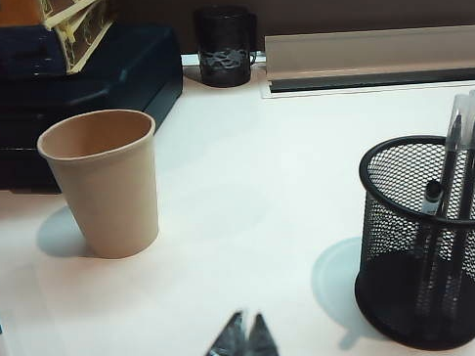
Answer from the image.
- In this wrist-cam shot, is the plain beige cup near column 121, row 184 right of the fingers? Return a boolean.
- false
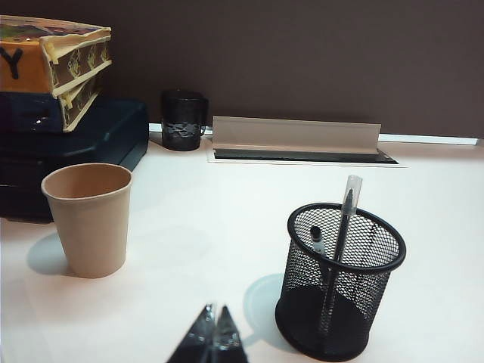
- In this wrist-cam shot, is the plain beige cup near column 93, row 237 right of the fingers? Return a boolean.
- false
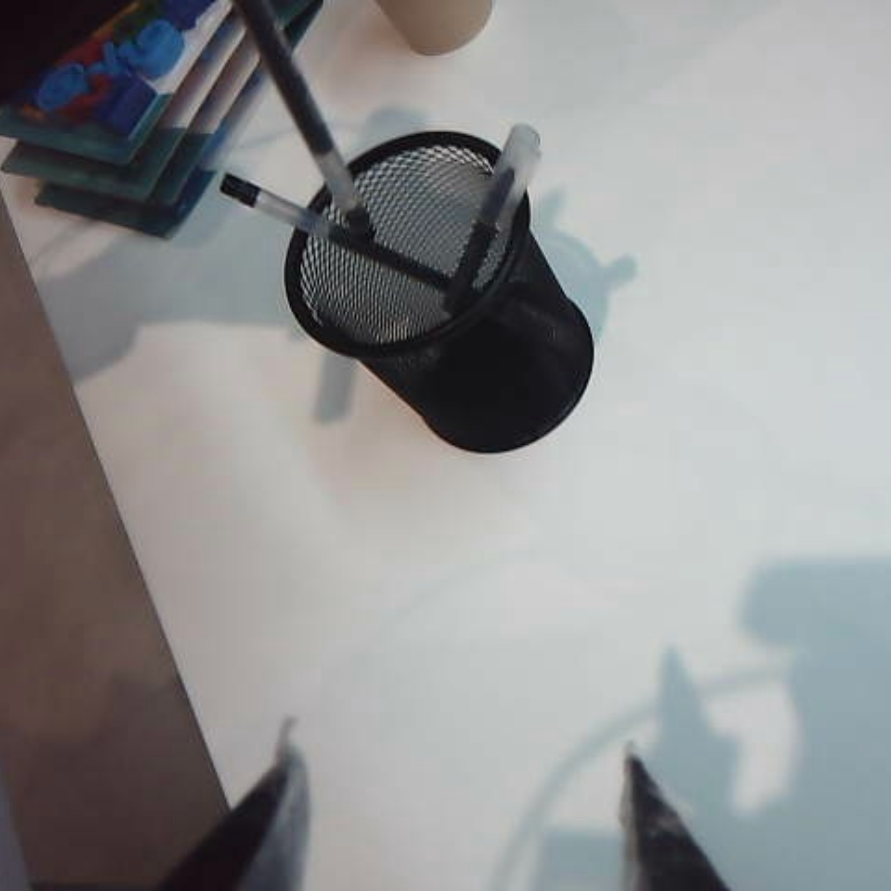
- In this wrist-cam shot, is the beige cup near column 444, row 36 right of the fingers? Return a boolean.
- false
